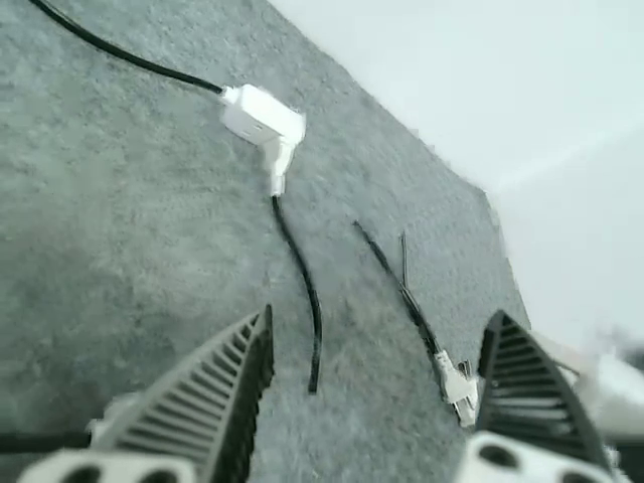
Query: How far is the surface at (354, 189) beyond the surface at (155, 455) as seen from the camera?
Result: 323 millimeters
